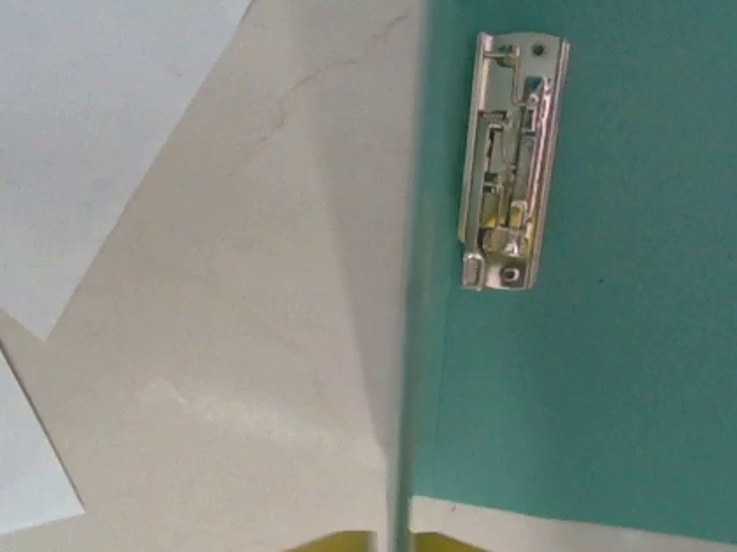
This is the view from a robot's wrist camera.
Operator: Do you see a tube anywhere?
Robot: No
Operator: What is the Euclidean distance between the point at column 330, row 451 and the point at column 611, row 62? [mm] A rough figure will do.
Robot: 204 mm
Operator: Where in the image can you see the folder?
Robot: column 702, row 335
